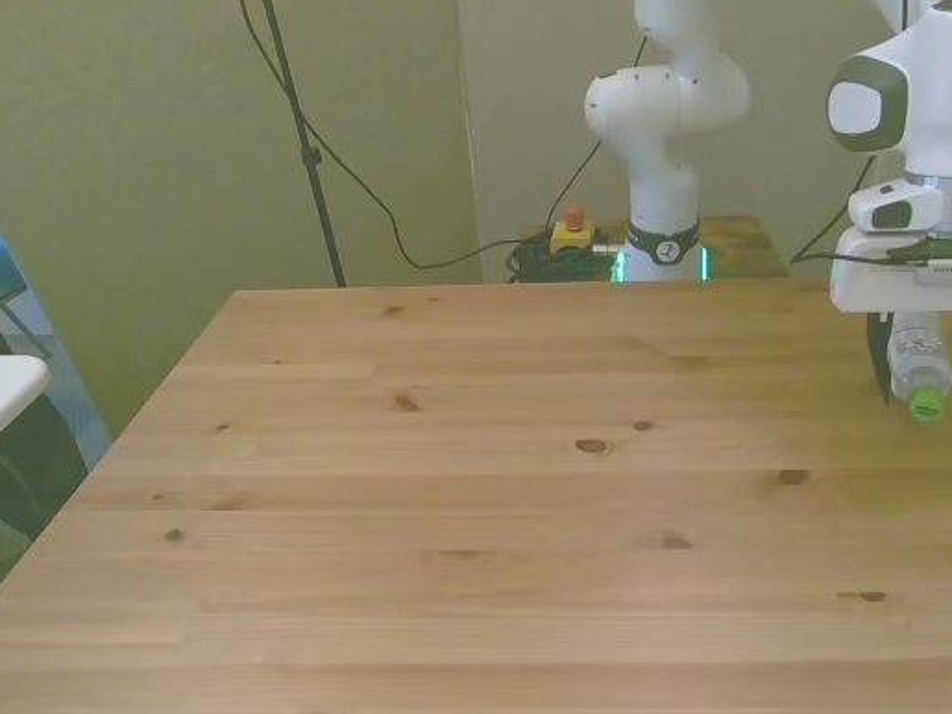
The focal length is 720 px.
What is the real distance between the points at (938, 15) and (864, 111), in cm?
8.9
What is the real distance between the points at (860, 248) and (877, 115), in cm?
11.3
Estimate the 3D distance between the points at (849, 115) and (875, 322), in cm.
18.8
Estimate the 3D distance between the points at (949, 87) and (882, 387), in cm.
27.3
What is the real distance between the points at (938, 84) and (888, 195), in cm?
9.5
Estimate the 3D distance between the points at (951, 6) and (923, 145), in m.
0.104
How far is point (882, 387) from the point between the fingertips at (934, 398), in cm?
5.3
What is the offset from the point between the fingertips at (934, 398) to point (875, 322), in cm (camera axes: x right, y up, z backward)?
-6.8, 7.2, 2.6
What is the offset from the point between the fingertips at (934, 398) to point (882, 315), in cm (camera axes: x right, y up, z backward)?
-6.3, 7.9, 3.0
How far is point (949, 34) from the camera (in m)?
0.554
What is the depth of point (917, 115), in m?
0.590
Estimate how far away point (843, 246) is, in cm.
63.7
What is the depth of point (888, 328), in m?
0.666
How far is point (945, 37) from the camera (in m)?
0.556
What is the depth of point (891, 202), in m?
0.606
